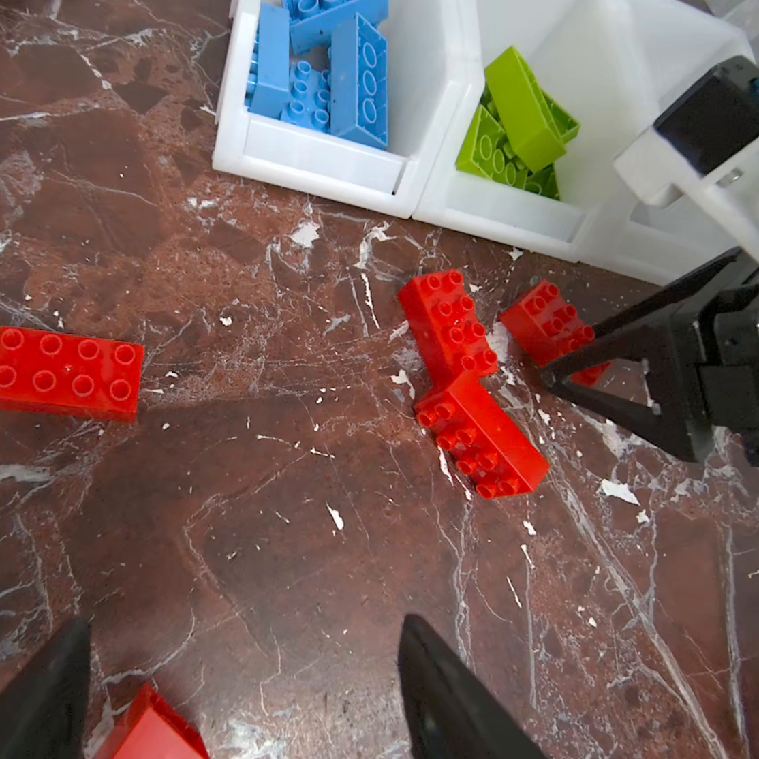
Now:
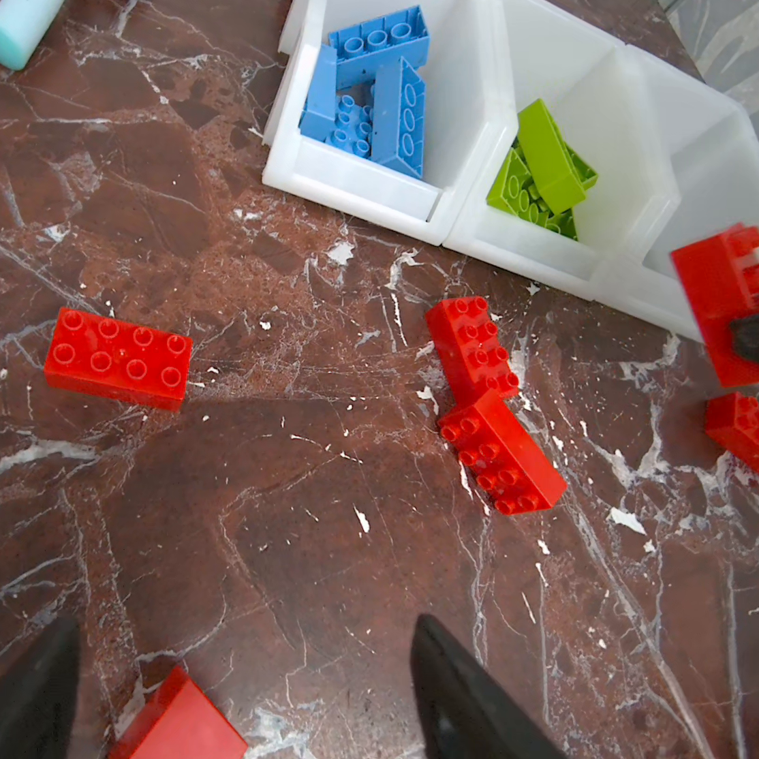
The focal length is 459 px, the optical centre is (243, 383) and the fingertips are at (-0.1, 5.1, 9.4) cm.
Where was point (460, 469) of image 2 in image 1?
[439, 454]
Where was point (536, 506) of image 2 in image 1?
[517, 490]
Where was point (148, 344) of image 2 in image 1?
[95, 357]
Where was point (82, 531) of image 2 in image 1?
[40, 556]
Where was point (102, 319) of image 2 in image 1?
[45, 335]
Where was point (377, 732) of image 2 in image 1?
[356, 733]
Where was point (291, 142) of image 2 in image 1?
[238, 122]
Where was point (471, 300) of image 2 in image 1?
[445, 274]
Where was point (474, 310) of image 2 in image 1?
[448, 285]
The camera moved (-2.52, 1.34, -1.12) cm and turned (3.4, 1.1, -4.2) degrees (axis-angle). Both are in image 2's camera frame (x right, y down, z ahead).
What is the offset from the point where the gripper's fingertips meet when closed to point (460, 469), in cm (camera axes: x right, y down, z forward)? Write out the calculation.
Match in image 1: (439, 454)
Lens distortion: small
Without the rotation = (439, 454) rotated by (-3.4, -1.1, 4.2) degrees = (424, 495)
Parallax in x = 424 - 460 = -36 px
Pixels from centre = 424 - 243 = 181 px
Depth = (focal length * move right - pixels from centre * move ahead) / parallax = (459 * (-2.52) - 181 * (-1.12)) / (-36) = (-1156.68 - (-202.72)) / (-36) = -953.96 / (-36) = 26.5 cm
Right of the camera: about 12.6 cm
Down from the camera: about 4.6 cm
From the fingertips = (right, down, depth) - fingertips = (12.6, 4.6, 26.5) - (-0.1, 5.1, 9.4) = (12.7, -0.5, 17.1) cm
Between the fingers? no
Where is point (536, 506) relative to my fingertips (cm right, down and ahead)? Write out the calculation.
Match in image 1: (517, 490)
Lens distortion: small
Without the rotation = (517, 490) rotated by (-3.4, -1.1, 4.2) degrees = (500, 537)
Parallax in x = 500 - 536 = -36 px
Pixels from centre = 500 - 243 = 257 px
Depth = (focal length * move right - pixels from centre * move ahead) / parallax = (459 * (-2.52) - 257 * (-1.12)) / (-36) = (-1156.68 - (-287.84)) / (-36) = -868.84 / (-36) = 24.1 cm
Right of the camera: about 15.4 cm
Down from the camera: about 6.1 cm
From the fingertips = (right, down, depth) - fingertips = (15.4, 6.1, 24.1) - (-0.1, 5.1, 9.4) = (15.5, 1.0, 14.7) cm
Between the fingers? no
